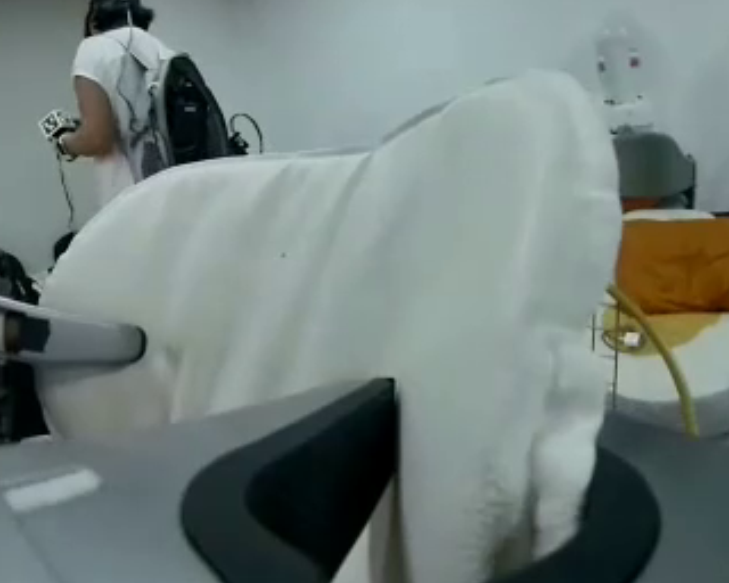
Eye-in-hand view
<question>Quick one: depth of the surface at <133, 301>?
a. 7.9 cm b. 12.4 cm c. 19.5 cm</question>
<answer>c</answer>
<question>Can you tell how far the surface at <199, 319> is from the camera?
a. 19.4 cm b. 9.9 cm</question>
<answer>a</answer>
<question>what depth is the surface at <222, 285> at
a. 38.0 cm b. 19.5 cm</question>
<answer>b</answer>
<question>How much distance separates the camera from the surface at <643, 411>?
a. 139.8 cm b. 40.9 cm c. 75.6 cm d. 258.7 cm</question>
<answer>c</answer>
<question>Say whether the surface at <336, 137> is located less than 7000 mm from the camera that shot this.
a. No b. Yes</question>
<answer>b</answer>
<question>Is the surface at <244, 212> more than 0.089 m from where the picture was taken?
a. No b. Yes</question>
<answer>b</answer>
